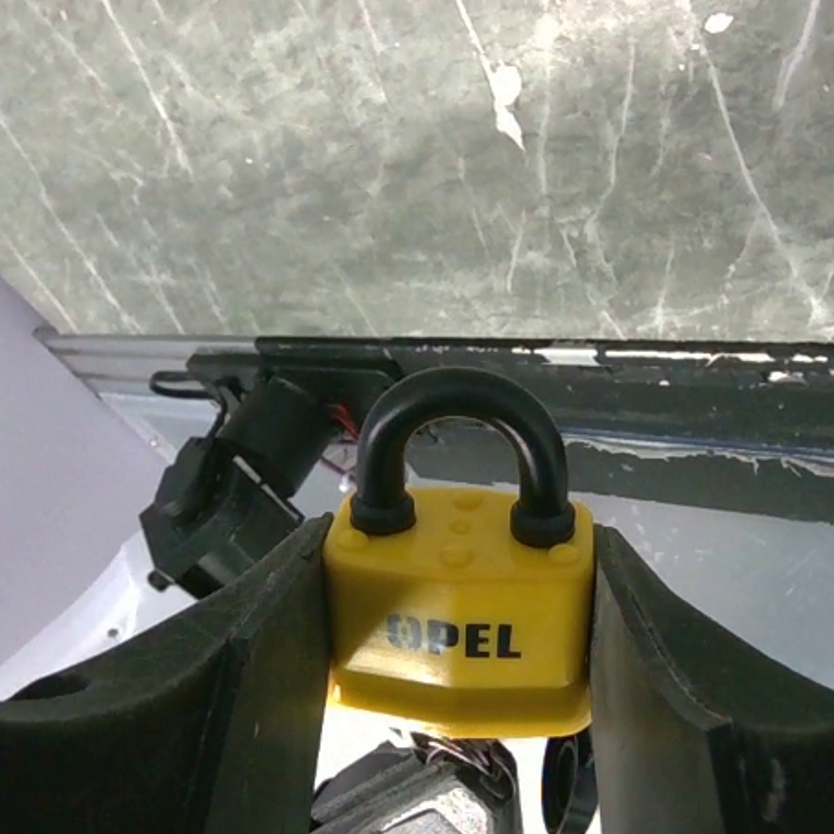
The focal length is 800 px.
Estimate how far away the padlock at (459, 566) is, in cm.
12.8
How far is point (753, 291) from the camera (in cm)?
31.4
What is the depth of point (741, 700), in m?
0.069
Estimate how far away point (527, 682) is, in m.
0.127
